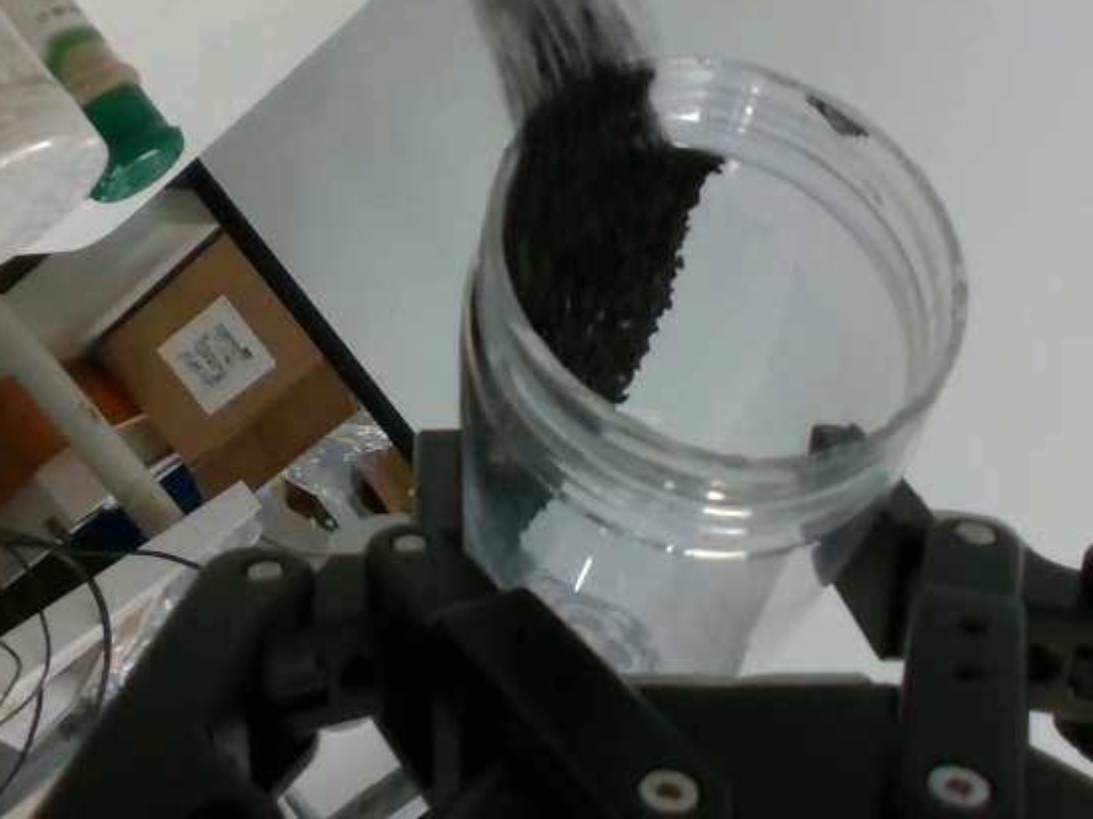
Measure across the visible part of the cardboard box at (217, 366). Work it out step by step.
Real size ≈ 23.4 cm
Opposite edges: (159, 292), (291, 460)
Size in pixels = sqrt((291 - 159)^2 + (460 - 292)^2) = 214 px
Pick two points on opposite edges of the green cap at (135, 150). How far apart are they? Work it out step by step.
Real size ≈ 3.5 cm
Opposite edges: (129, 84), (139, 190)
Size in pixels = sqrt((139 - 129)^2 + (190 - 84)^2) = 106 px
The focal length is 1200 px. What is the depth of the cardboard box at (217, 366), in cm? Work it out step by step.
Distance = focal length * real size / size in pixels = 1200 * 23.4 / 214 = 131.2 cm
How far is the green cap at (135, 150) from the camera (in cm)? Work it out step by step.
Distance = focal length * real size / size in pixels = 1200 * 3.5 / 106 = 39.6 cm
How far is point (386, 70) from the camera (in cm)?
104.5
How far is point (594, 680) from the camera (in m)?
0.105
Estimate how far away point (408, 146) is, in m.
1.052
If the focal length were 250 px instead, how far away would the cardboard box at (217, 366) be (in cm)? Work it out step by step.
Distance = focal length * real size / size in pixels = 250 * 23.4 / 214 = 27.3 cm
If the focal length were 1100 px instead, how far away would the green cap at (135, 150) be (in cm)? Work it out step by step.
Distance = focal length * real size / size in pixels = 1100 * 3.5 / 106 = 36.3 cm
